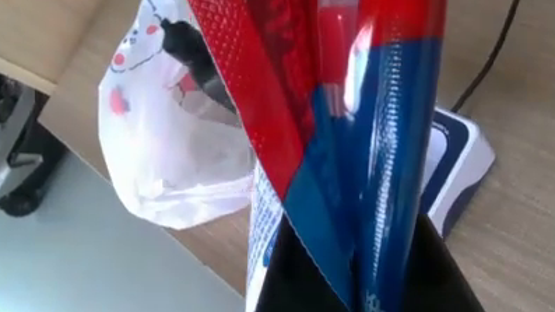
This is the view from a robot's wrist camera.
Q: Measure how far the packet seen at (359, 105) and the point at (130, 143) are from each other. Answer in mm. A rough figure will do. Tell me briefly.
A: About 421 millimeters, straight-line.
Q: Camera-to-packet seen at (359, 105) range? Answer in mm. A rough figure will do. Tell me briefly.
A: Roughly 73 millimeters.
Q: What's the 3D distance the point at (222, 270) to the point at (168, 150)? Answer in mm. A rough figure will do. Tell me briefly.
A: About 139 millimeters apart.
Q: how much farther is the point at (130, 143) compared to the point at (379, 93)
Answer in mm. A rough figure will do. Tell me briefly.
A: Around 392 millimeters, I think.
